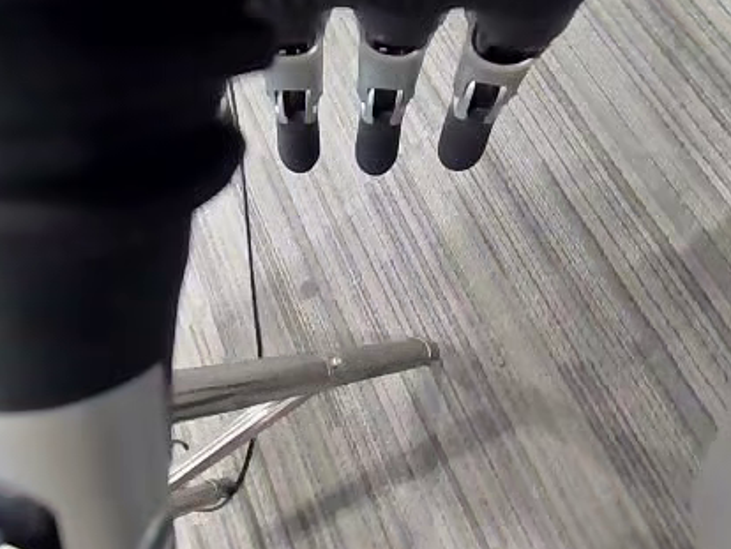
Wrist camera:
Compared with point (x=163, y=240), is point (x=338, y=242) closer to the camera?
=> no
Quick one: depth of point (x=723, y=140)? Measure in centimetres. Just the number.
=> 55.2
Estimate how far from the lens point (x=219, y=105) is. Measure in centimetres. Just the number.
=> 6.1
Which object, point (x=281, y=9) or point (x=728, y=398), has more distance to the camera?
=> point (x=728, y=398)
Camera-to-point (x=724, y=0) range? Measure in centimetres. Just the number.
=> 55.3
